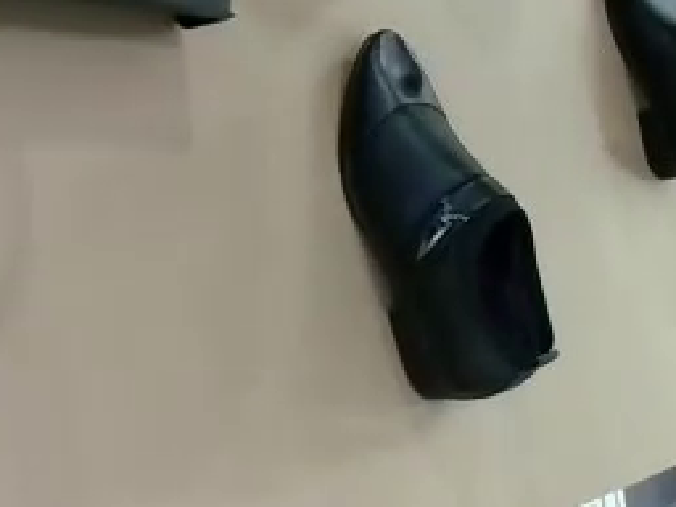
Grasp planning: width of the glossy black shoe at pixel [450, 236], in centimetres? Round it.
10 cm
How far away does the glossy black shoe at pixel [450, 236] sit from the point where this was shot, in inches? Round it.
24 in
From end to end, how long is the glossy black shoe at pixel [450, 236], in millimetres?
268 mm
